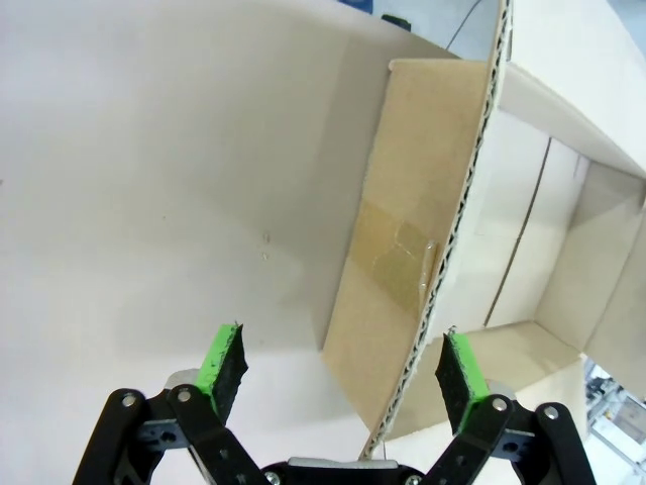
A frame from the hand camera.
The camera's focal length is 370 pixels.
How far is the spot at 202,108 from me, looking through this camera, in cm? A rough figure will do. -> 20 centimeters
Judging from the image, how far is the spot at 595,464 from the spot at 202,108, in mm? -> 2224 millimeters
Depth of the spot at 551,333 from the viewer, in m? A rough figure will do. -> 0.44 meters
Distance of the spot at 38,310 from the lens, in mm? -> 204 millimeters
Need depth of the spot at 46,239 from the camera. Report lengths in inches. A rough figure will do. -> 8 inches
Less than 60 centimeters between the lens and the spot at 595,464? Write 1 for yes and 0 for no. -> 0
